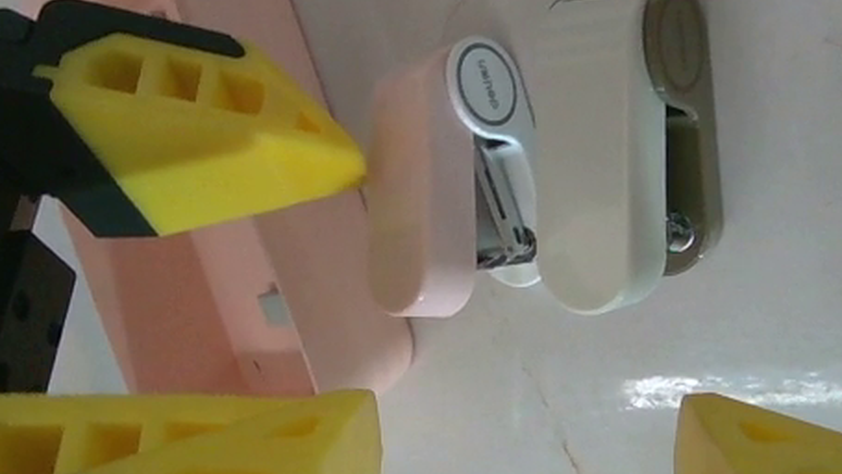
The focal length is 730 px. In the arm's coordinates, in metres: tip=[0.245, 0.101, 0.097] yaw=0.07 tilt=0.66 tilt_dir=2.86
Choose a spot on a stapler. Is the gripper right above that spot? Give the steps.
Stapler: pixel (626, 174)
Spot straight below the gripper: (757, 238)
Gap right in the picture ≈ -0.014 m
Gap up in the picture ≈ 0.021 m
Picture right, in the arm's axes = (cos(yaw), sin(yaw)) = (cos(0.07), sin(0.07)) = (0.998, 0.070)
Picture up, in the arm's axes = (-sin(yaw), cos(yaw)) = (-0.070, 0.998)
Move = gap right × picture right + gap up × picture up = -0.014 × (0.998, 0.070) + 0.021 × (-0.070, 0.998) = (-0.015, 0.020) m
New position = tip + move = (0.245, 0.101) + (-0.015, 0.020) = (0.230, 0.121) m
Distance to move = √((-0.015)² + 0.020²) = 0.025 m
Lined up (within 0.02 m)? 0.025 ≥ 0.02, so no
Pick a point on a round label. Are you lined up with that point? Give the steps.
Round label: pixel (487, 80)
Spot straight below the gripper: (757, 238)
Gap right in the picture ≈ -0.067 m
Gap up in the picture ≈ 0.031 m
Picture right, in the arm's axes = (cos(yaw), sin(yaw)) = (cos(0.07), sin(0.07)) = (0.998, 0.070)
Picture up, in the arm's axes = (-sin(yaw), cos(yaw)) = (-0.070, 0.998)
Move = gap right × picture right + gap up × picture up = -0.067 × (0.998, 0.070) + 0.031 × (-0.070, 0.998) = (-0.069, 0.026) m
New position = tip + move = (0.245, 0.101) + (-0.069, 0.026) = (0.176, 0.127) m
Distance to move = √((-0.069)² + 0.026²) = 0.074 m
Lined up (within 0.02 m)? 0.074 ≥ 0.02, so no
